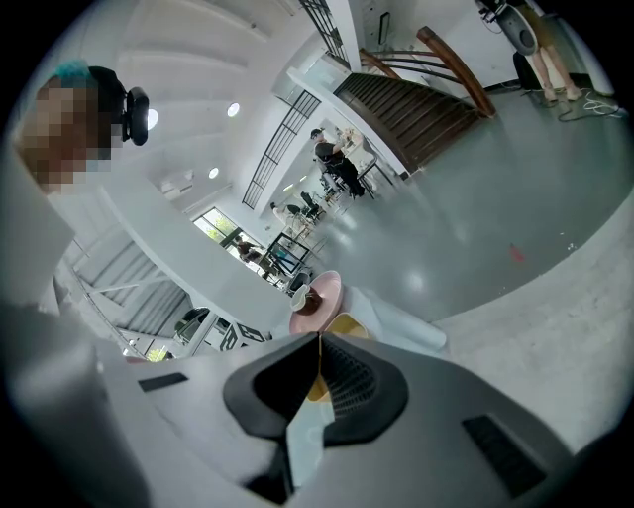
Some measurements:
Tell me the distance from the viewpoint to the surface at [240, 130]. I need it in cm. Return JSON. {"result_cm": 415.5}
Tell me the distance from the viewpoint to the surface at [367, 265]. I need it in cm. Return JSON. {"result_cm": 134.9}
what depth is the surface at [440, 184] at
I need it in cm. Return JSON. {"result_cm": 105.7}
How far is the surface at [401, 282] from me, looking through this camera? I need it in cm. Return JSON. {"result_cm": 90.0}
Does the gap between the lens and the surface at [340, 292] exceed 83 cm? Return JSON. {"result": false}
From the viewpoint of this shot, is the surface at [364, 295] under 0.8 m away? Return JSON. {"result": true}
